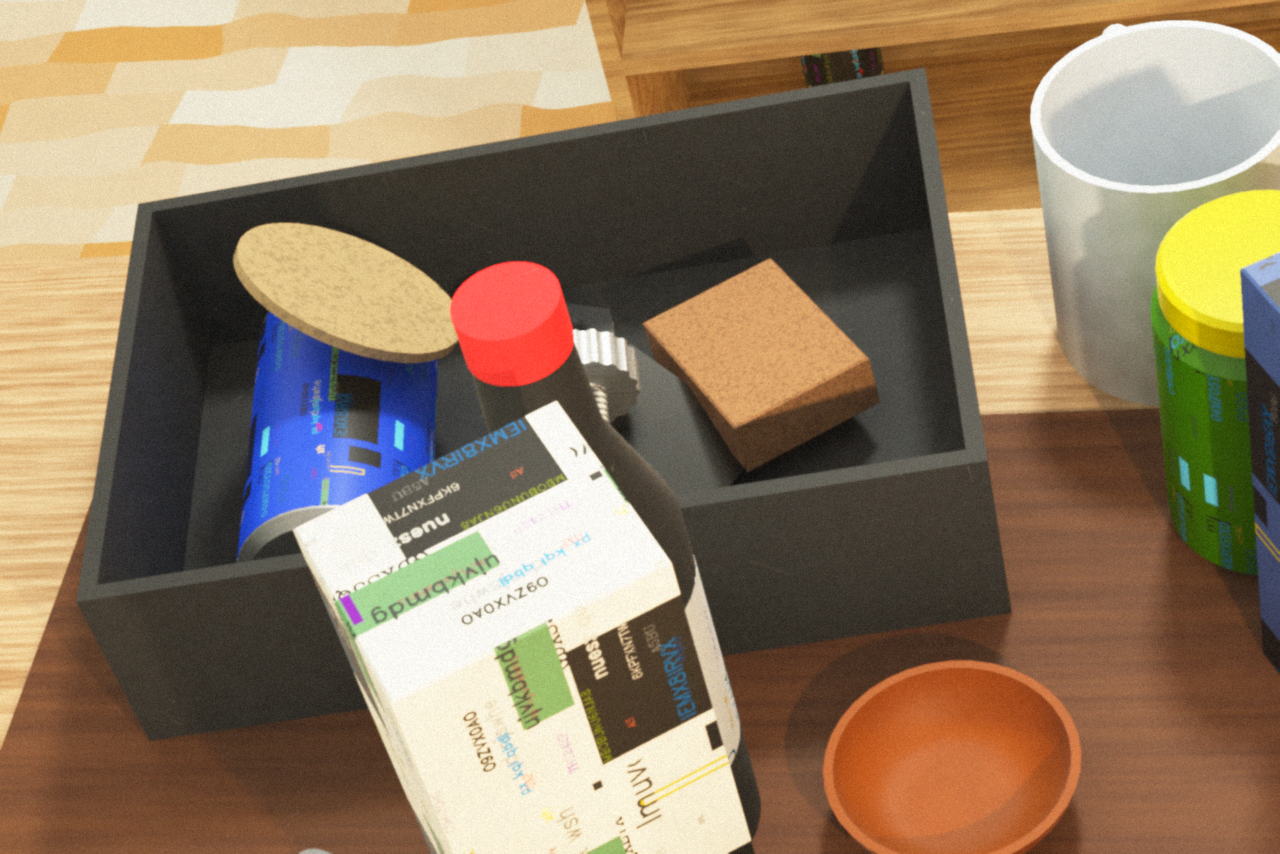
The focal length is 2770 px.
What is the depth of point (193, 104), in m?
2.815
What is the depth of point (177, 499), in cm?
101.8
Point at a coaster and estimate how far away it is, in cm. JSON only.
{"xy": [346, 292], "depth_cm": 98.1}
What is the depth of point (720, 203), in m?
1.049
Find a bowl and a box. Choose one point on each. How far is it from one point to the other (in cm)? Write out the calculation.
Bowl: at (952, 762), depth ≈ 88.2 cm
Box: at (763, 363), depth ≈ 97.8 cm
Difference across the image ≈ 14.1 cm
Depth difference = 97.8 - 88.2 = 9.6 cm
Distance = sqrt(difference across the image^2 + depth difference^2) = sqrt(14.1^2 + 9.6^2) = 17.1 cm
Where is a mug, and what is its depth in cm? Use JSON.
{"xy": [1142, 136], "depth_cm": 100.0}
